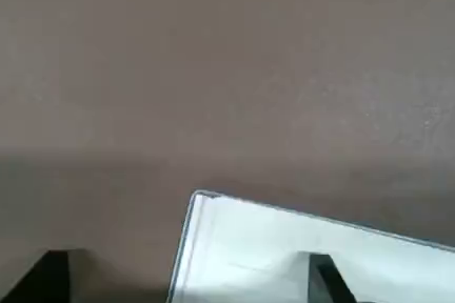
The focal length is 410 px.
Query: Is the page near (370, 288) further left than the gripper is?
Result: nope
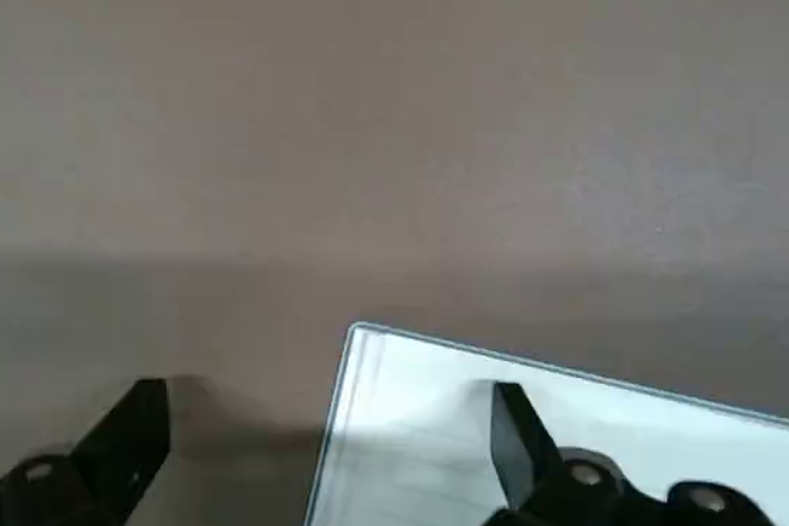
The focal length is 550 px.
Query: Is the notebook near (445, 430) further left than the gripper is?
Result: nope
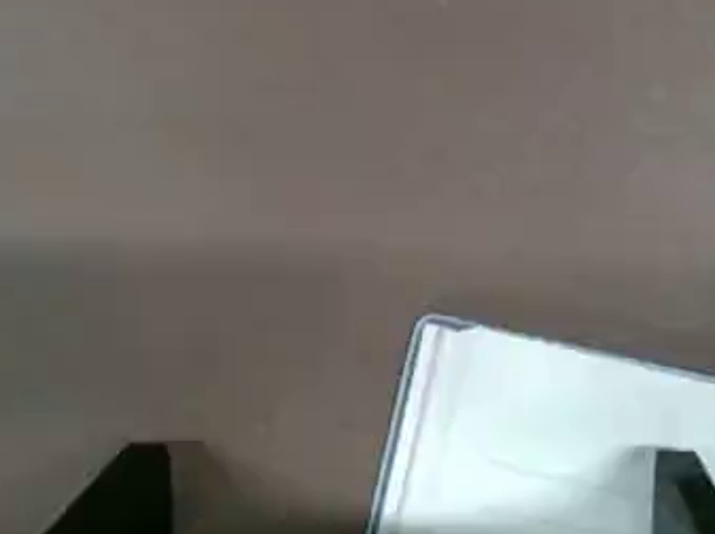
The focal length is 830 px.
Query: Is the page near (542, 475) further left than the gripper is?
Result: nope
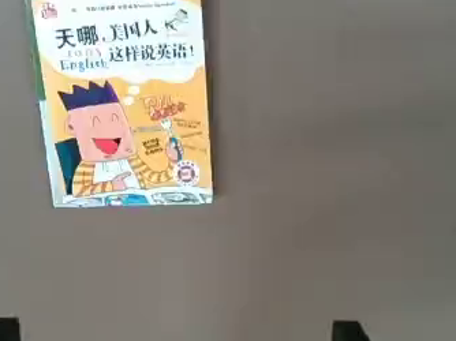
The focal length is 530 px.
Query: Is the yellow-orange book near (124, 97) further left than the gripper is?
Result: yep
